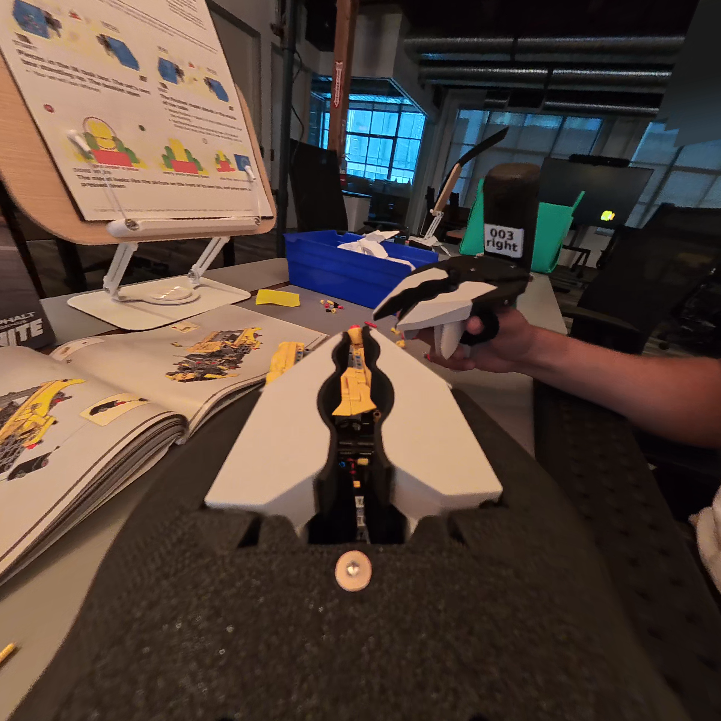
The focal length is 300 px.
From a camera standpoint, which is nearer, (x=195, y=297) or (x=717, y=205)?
(x=195, y=297)

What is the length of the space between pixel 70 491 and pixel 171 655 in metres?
0.209

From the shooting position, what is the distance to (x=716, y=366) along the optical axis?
1.153 feet

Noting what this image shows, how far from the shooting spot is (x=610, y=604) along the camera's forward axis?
0.050m

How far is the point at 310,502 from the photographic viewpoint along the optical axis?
0.069 meters

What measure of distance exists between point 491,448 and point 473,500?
0.016 meters

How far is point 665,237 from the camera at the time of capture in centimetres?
105.1

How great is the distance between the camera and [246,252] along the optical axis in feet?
11.125

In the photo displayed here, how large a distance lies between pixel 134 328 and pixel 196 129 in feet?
0.946

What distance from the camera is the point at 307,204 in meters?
1.392

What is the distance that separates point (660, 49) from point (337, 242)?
5.429m

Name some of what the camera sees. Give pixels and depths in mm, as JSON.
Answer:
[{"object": "worktop", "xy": [503, 398], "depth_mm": 389}]

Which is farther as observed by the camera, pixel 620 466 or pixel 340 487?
pixel 620 466

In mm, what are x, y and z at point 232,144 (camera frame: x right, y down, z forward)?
(-199, -336, 469)

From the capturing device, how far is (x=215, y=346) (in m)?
0.393

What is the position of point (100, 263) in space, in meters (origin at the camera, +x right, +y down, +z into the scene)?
(-1.921, -0.721, 2.238)

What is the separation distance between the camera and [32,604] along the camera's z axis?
155 mm

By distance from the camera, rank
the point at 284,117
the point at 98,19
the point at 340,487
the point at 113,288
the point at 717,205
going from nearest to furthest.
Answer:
1. the point at 340,487
2. the point at 98,19
3. the point at 113,288
4. the point at 284,117
5. the point at 717,205
